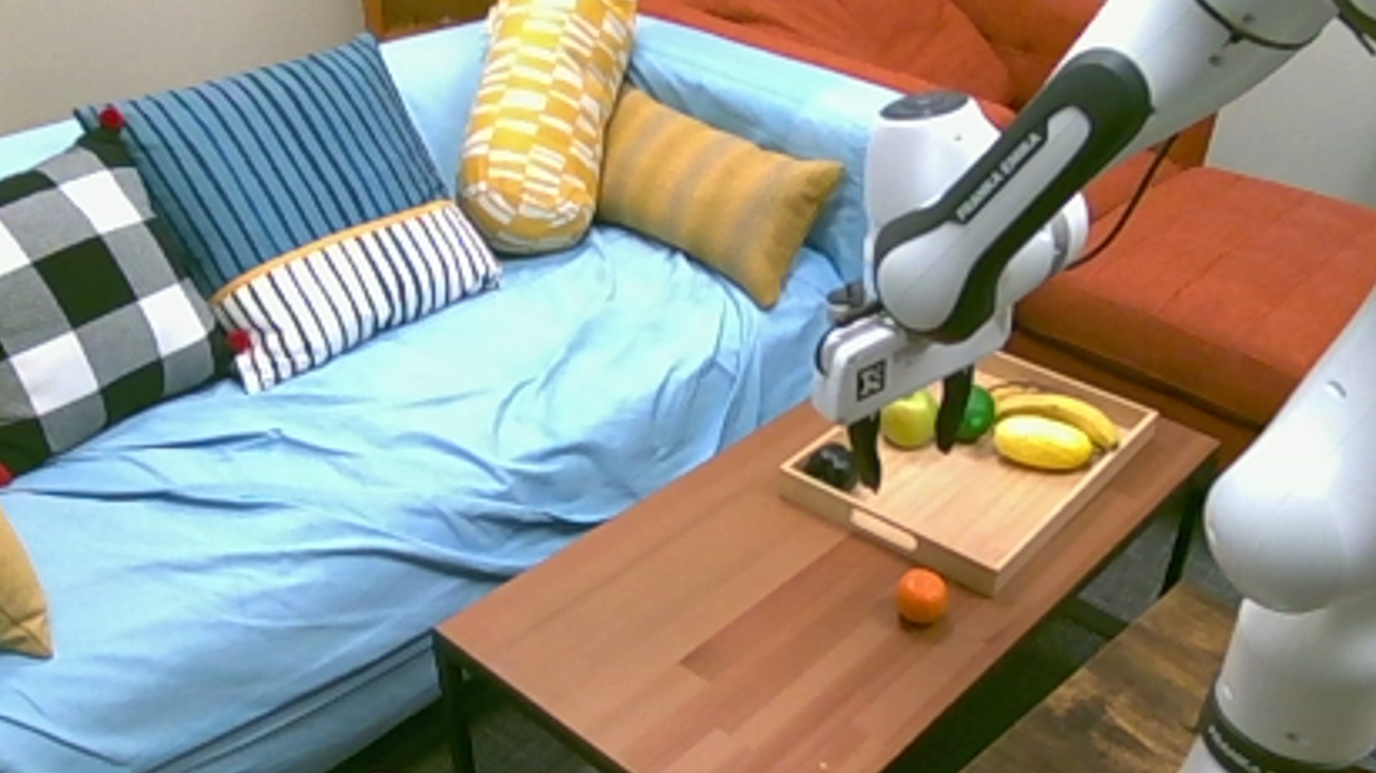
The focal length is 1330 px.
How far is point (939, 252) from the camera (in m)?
0.91
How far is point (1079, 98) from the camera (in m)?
0.80
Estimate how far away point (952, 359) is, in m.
1.15
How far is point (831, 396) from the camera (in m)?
1.09
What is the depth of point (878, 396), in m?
1.11
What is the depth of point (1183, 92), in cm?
78.9
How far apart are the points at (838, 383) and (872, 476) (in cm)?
13.2
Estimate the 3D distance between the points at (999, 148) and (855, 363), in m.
0.26
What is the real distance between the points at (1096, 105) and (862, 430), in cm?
40.4
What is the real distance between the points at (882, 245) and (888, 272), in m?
0.02
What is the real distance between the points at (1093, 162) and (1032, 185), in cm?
4.2
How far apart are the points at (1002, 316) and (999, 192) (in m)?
0.31
